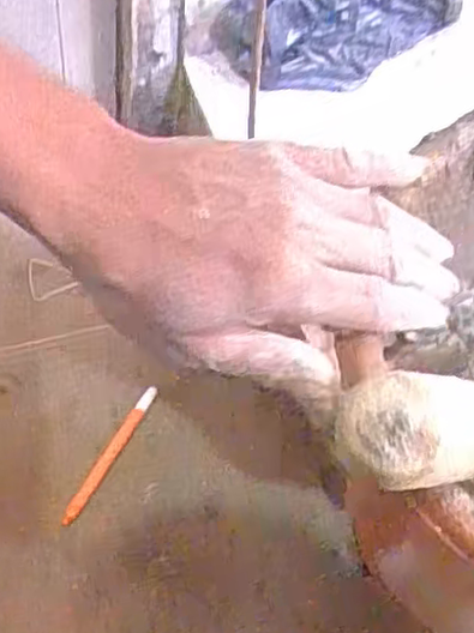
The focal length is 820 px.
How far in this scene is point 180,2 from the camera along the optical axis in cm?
69.4

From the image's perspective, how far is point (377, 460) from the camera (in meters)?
0.232

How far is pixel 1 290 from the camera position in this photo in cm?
70.9

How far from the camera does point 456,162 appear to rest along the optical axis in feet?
1.352

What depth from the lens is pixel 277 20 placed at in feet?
2.214

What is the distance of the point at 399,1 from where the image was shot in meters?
0.712

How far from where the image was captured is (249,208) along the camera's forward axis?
306mm

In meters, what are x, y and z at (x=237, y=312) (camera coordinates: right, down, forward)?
(-0.001, -0.001, 0.305)

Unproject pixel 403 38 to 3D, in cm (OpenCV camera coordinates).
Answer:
(13.4, -22.6, 73.5)

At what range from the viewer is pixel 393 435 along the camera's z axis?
230mm

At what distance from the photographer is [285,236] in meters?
0.303
